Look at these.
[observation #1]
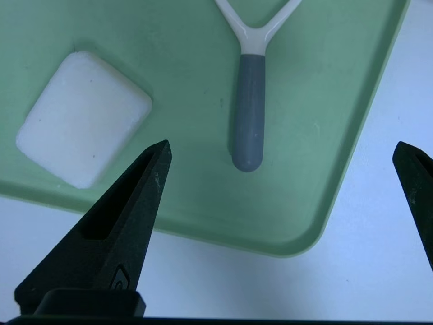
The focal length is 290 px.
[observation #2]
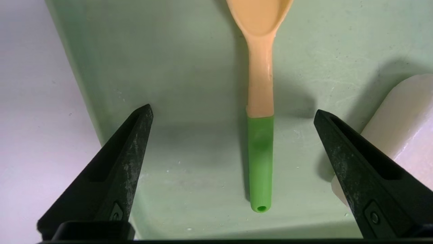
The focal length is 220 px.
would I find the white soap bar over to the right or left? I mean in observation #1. Left
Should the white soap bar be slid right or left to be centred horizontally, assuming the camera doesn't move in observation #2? Left
